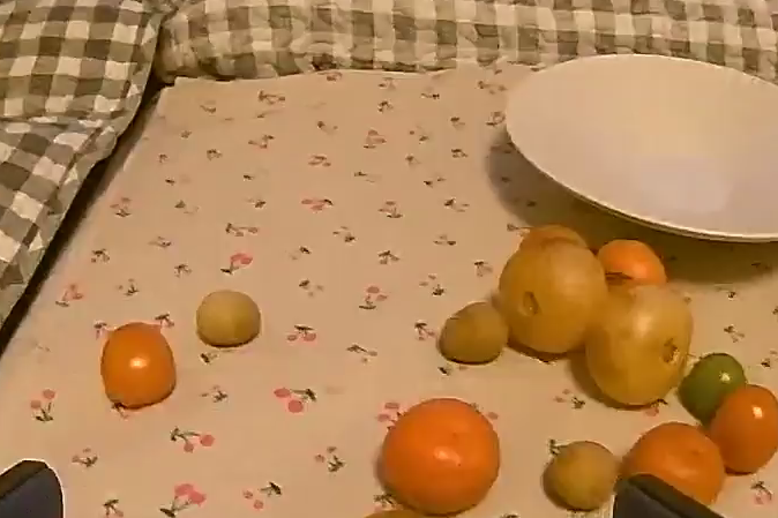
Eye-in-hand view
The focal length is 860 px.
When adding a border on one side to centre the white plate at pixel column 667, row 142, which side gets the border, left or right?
right
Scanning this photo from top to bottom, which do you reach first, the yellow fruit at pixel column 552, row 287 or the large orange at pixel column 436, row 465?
the yellow fruit
